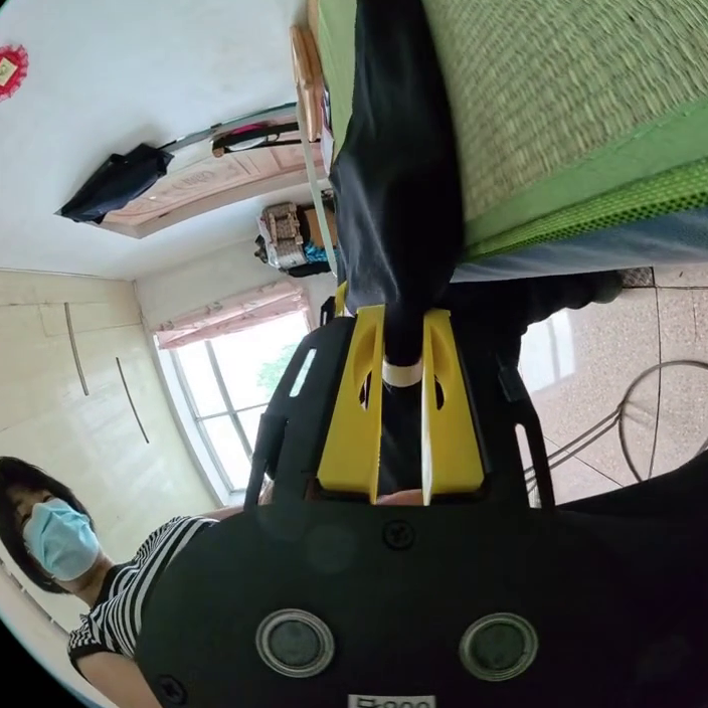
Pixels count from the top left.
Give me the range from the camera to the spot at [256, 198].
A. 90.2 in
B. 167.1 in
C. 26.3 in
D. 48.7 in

A.

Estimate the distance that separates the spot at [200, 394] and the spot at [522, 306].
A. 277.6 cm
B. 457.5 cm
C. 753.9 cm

B.

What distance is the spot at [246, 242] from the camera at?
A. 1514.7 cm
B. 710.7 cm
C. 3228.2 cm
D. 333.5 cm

D.

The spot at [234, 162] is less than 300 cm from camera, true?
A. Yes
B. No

A.

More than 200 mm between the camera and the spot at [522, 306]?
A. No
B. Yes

B.

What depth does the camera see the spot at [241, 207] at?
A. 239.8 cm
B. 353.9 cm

A.

